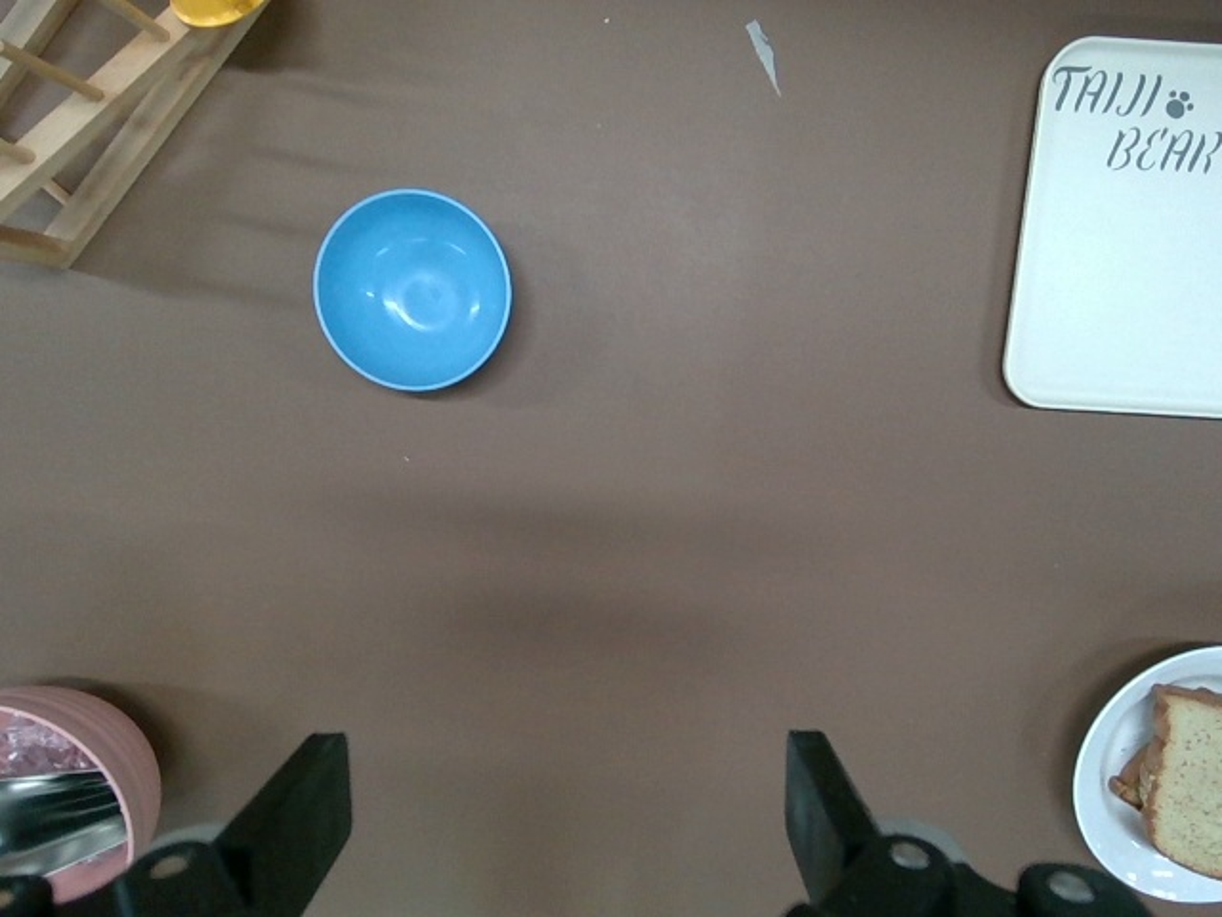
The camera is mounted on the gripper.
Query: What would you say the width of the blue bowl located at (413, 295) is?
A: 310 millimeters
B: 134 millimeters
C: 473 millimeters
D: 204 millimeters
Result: B
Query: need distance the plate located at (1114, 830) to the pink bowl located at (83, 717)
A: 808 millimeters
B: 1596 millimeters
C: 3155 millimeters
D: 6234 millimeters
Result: A
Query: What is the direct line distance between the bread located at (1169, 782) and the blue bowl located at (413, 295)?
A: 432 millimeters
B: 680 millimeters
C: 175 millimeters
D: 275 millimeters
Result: B
